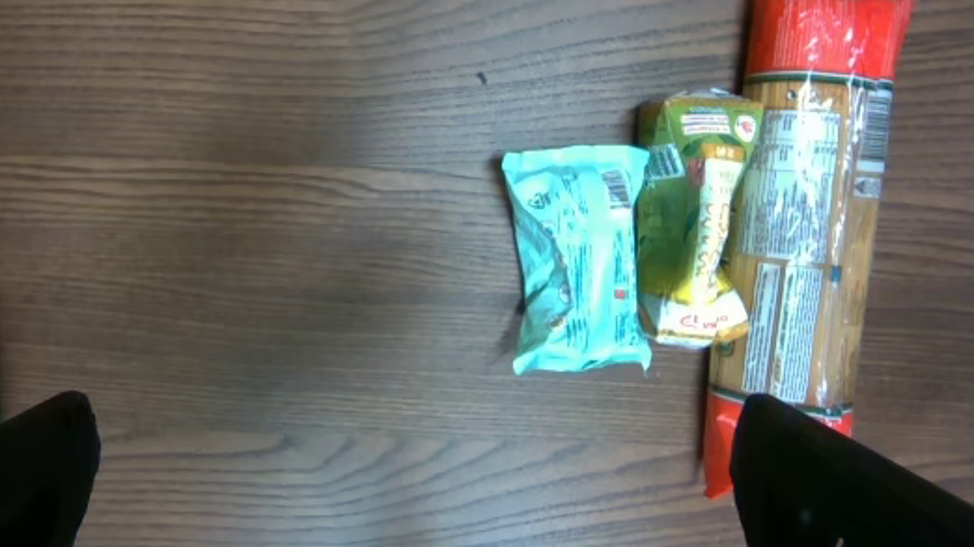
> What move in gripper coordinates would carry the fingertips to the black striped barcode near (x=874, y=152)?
0.255 m to the right; 0.042 m down; 0.238 m forward.
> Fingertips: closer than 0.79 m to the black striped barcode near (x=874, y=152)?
Yes.
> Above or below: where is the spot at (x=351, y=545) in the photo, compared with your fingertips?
Below.
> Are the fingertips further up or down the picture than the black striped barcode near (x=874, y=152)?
Down.
